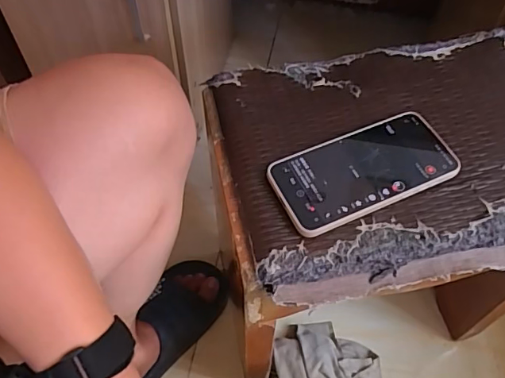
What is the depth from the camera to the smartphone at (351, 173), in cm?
42.8
